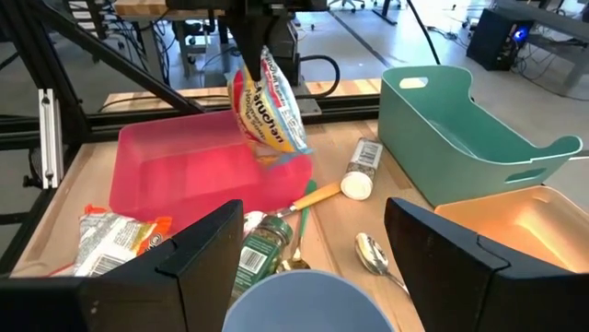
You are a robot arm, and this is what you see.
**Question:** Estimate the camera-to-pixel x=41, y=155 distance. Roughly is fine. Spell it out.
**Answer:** Forty-five centimetres

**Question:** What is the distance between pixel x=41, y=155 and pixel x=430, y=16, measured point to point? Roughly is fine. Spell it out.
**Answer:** Four hundred sixty-three centimetres

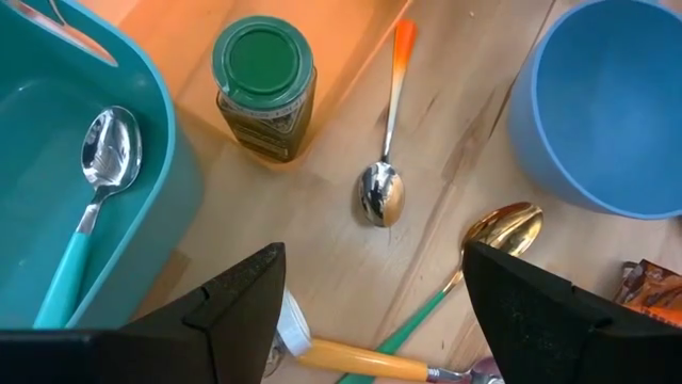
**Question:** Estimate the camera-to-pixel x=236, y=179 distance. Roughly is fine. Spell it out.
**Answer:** Twenty-five centimetres

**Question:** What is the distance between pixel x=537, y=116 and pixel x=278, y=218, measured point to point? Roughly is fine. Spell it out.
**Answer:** Eighteen centimetres

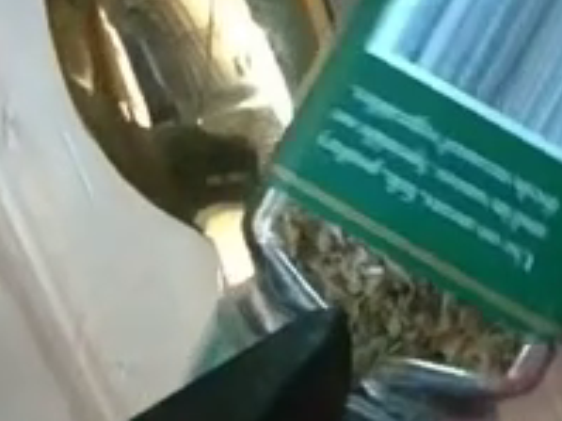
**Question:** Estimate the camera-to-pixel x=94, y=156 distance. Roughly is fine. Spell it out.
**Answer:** Sixteen centimetres

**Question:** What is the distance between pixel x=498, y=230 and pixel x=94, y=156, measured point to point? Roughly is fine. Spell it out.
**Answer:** Eight centimetres

